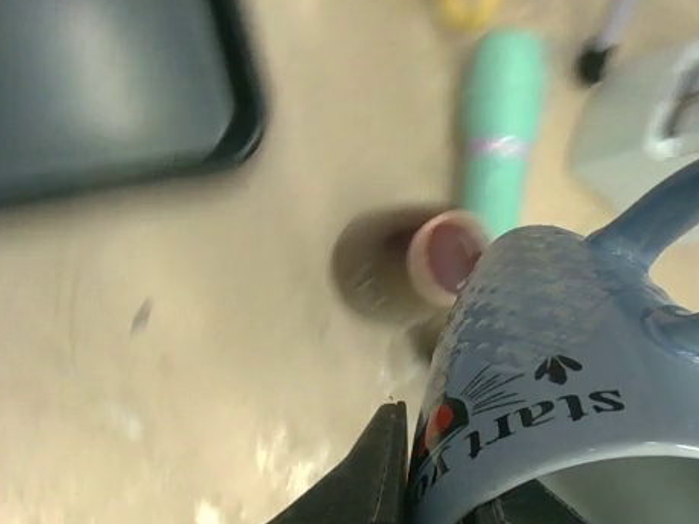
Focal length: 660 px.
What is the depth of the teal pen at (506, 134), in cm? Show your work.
Physical size ~ 4.0 cm
Endpoints: (464, 129), (535, 138)
Size in the image = sqrt((535 - 464)**2 + (138 - 129)**2) = 72 px
Distance from the camera = focal length * physical size / size in the image = 660 * 4.0 / 72 = 36.7 cm
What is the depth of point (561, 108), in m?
0.422
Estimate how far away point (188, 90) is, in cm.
32.5
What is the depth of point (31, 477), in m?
0.303
